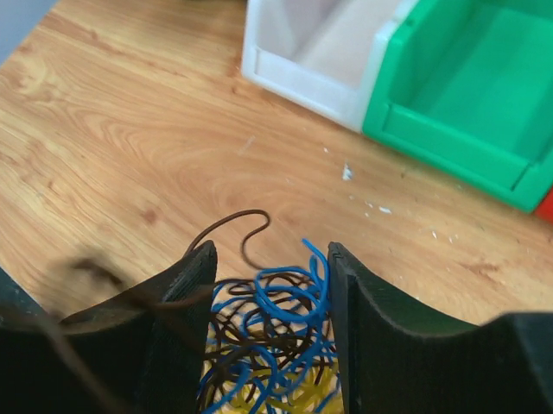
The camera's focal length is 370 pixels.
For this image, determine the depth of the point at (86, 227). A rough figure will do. About 0.34 m from the camera.
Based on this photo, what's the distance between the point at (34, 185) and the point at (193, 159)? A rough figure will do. About 0.18 m apart.
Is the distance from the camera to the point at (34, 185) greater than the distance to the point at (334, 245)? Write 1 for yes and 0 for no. 1
